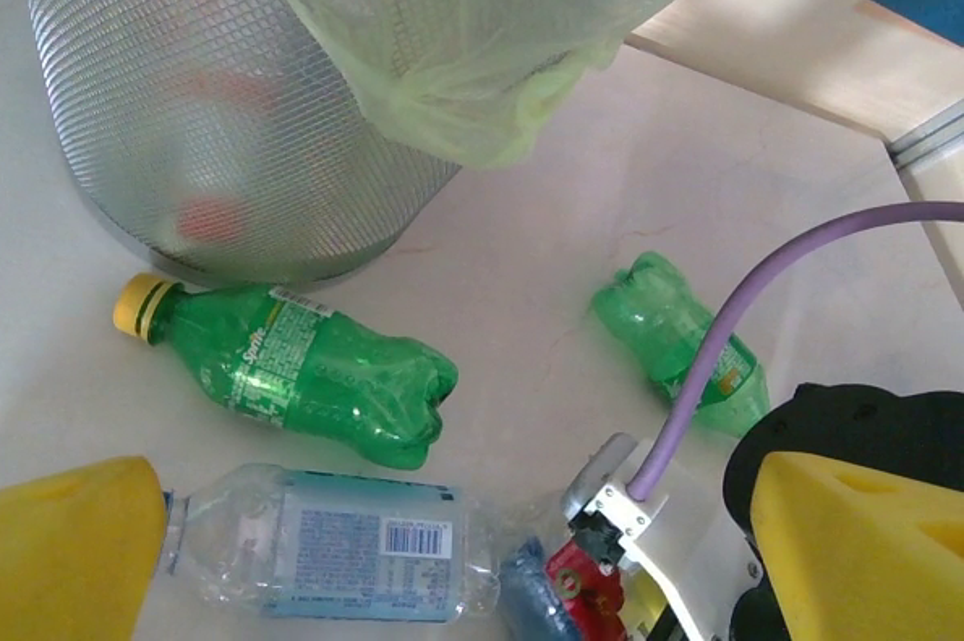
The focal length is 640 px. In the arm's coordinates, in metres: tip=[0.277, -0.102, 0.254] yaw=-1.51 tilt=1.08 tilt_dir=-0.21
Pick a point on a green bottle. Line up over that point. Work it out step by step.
Green bottle: at (285, 361)
Going straight down, the gripper lands at: (229, 591)
Offset right in the picture ≈ 0.005 m
Offset up in the picture ≈ 0.089 m
Picture right, in the arm's axes = (cos(yaw), sin(yaw)) = (cos(-1.51), sin(-1.51)) = (0.061, -0.998)
Picture up, in the arm's axes = (-sin(yaw), cos(yaw)) = (0.998, 0.061)
Move = offset right × picture right + offset up × picture up = 0.005 × (0.061, -0.998) + 0.089 × (0.998, 0.061) = (0.089, 0.000) m
New position = tip + move = (0.277, -0.102) + (0.089, 0.000) = (0.366, -0.102) m
Distance to move = √(0.089² + 0.000²) = 0.089 m
Lined up already (within 0.02 m)? 0.089 ≥ 0.02, so no
